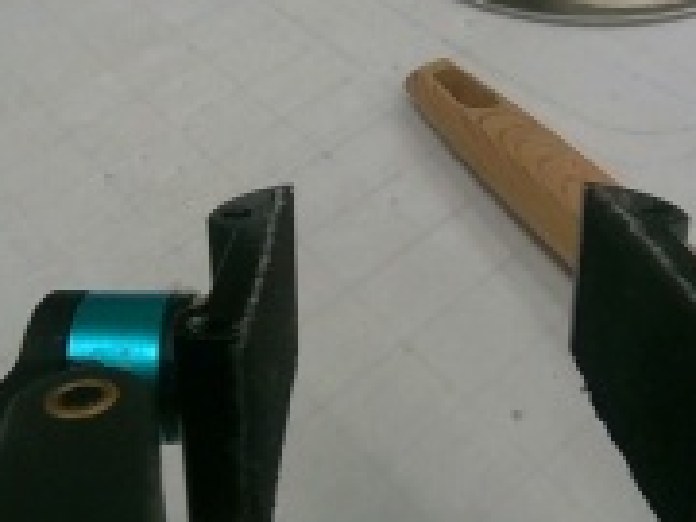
lens-to-point at (578, 427) distance (m)	0.169
farther from lens, the point at (145, 326) or the point at (21, 102)	point at (21, 102)
viewer distance to the point at (558, 373) (m)	0.177
the point at (558, 520) distance from lens (m)	0.158
farther from viewpoint the point at (295, 44) vs the point at (295, 477)	point at (295, 44)
true distance the point at (145, 326) to the point at (558, 373) (m)	0.118
